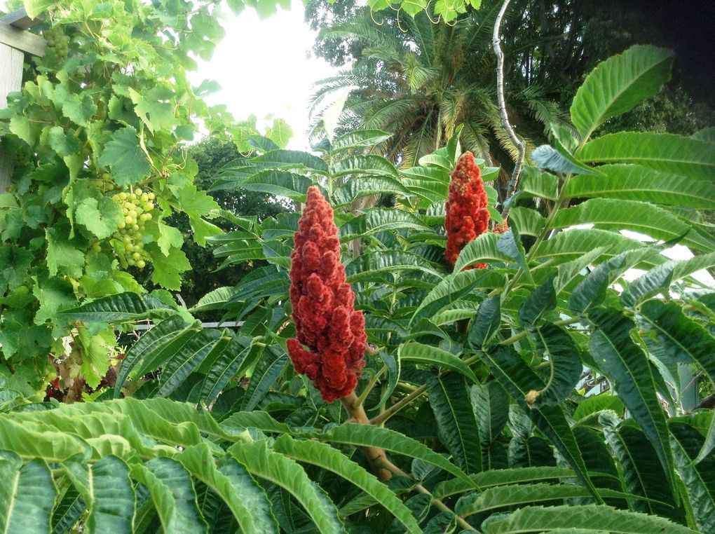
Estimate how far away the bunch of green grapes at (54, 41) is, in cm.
227.0
